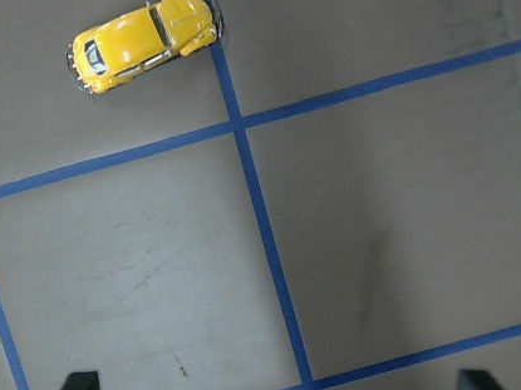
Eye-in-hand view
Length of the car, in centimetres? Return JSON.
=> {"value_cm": 12.5}
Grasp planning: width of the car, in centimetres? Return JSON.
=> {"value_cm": 4.4}
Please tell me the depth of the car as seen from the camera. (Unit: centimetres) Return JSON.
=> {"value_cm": 43.7}
